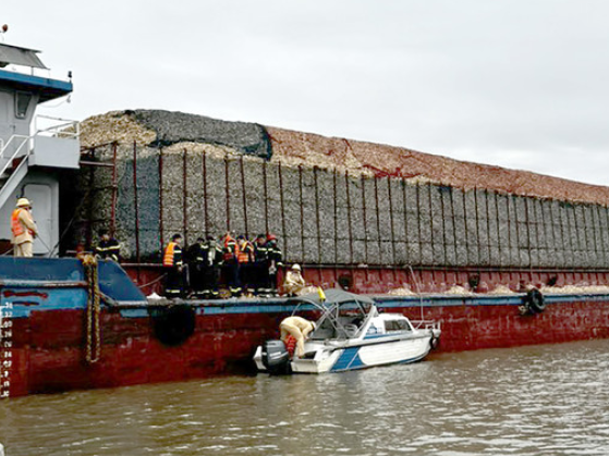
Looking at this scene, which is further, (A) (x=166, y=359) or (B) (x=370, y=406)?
(A) (x=166, y=359)

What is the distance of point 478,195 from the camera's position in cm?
2843

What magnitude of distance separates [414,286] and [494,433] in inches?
581

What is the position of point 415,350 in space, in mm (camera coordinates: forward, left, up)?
(18777, -2764, -3062)

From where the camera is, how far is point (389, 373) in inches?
655

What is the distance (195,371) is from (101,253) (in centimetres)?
319

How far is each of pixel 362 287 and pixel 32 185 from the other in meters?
10.3

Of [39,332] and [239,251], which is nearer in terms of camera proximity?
[39,332]

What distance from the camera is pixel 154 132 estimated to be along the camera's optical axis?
19.9 meters

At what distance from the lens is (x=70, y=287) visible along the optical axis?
14003 millimetres

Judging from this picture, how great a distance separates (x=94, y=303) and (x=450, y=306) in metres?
11.6

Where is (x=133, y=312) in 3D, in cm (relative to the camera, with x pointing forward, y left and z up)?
(1490, 337, -167)

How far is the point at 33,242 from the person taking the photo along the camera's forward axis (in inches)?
635

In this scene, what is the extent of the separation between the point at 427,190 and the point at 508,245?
15.9ft

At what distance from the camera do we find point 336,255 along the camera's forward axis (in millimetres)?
22491

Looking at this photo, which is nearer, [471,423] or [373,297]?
[471,423]

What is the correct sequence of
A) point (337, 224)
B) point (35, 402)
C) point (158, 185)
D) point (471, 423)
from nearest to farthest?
point (471, 423) < point (35, 402) < point (158, 185) < point (337, 224)

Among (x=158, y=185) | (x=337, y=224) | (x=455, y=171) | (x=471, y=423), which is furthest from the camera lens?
(x=455, y=171)

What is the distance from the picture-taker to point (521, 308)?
24.7 metres

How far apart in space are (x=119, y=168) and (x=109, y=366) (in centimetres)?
542

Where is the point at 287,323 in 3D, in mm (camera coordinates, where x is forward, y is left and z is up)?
(16701, 385, -2119)

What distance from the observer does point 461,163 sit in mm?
33227

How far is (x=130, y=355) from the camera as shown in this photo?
1477 centimetres
